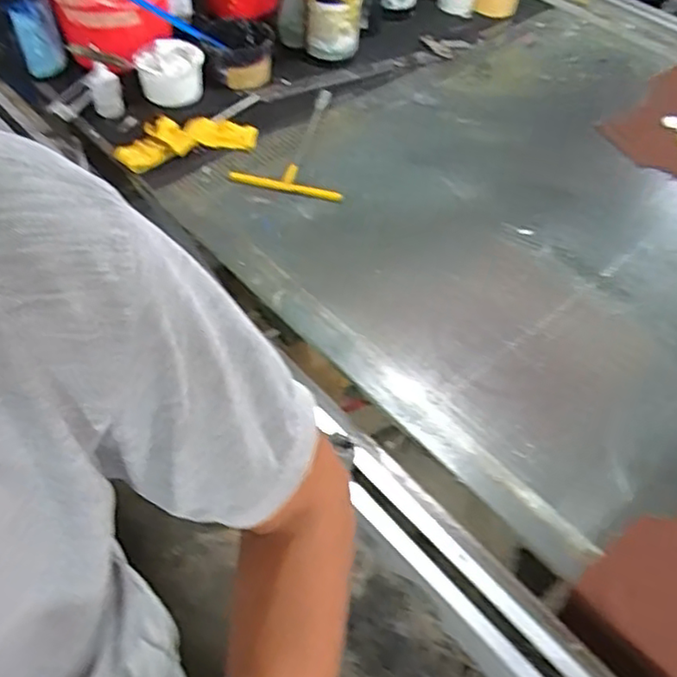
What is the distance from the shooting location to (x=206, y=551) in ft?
4.693

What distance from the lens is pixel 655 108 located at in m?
1.230

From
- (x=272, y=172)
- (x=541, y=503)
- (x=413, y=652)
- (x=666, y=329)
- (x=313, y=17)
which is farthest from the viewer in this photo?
(x=413, y=652)

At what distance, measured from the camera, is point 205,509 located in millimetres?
344

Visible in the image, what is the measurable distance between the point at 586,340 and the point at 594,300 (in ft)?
0.254

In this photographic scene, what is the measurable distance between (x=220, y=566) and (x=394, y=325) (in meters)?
0.802

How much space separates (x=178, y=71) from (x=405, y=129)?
0.393m

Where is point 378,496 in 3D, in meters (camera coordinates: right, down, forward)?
(0.042, 0.165, 0.692)

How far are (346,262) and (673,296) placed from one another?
46.4cm

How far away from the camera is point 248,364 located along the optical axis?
1.120ft

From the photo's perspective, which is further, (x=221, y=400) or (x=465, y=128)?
(x=465, y=128)

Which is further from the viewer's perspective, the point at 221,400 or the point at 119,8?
the point at 119,8

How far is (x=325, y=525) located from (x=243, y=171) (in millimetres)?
725

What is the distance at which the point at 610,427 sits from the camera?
31.35 inches

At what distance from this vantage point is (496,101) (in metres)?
1.197

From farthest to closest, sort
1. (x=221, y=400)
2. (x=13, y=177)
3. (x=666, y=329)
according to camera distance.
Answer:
(x=666, y=329), (x=221, y=400), (x=13, y=177)

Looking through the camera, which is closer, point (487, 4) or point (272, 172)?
point (272, 172)

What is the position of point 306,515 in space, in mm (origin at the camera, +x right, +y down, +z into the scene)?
(-19, 107, 405)

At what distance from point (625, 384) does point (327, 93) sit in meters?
0.680

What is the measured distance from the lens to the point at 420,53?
4.131 feet

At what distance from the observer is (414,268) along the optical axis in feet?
3.053

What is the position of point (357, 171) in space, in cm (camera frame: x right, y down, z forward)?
(3.0, -26.0, 103.3)

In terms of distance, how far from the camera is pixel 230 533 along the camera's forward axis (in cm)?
146.5
